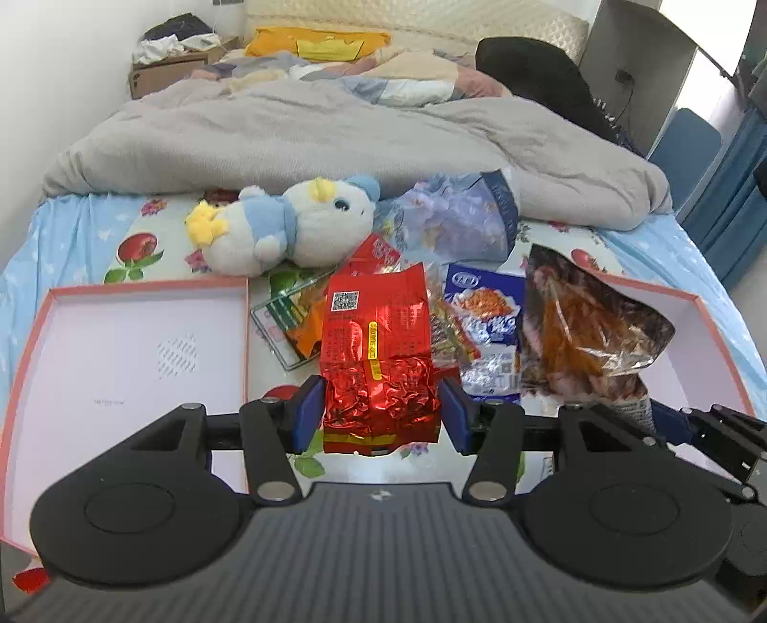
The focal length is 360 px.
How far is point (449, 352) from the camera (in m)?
0.383
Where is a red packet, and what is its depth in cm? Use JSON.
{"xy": [382, 403], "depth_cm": 14.9}
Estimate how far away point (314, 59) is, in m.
1.206
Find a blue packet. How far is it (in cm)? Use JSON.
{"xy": [485, 299], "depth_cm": 44.4}
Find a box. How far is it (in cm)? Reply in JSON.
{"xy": [147, 78], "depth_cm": 112.7}
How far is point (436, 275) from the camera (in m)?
0.456
